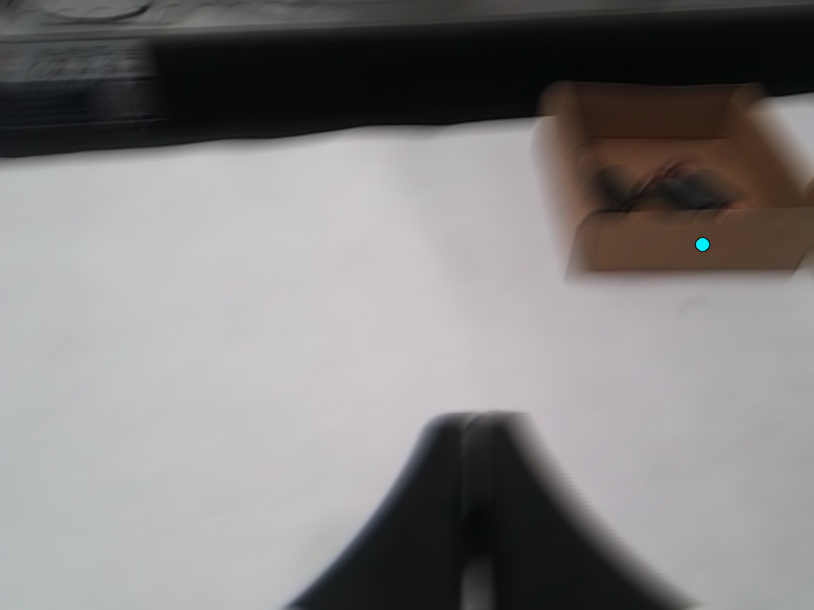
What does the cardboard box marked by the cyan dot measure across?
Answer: Roughly 16.3 cm
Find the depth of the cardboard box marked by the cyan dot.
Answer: Roughly 44.3 cm
